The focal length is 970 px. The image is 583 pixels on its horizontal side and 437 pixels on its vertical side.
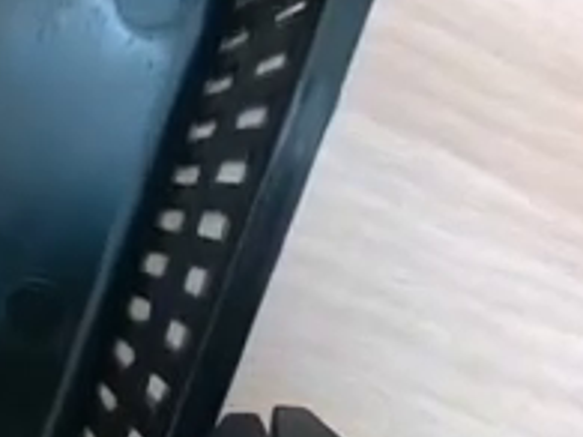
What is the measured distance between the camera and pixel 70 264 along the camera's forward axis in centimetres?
16.5

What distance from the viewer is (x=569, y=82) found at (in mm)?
179

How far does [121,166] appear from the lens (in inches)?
6.58

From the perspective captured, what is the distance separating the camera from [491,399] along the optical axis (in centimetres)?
17.6

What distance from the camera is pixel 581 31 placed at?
18.0 centimetres

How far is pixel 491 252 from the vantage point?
177 mm

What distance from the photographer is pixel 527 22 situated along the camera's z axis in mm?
179

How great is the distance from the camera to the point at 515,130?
0.18 meters
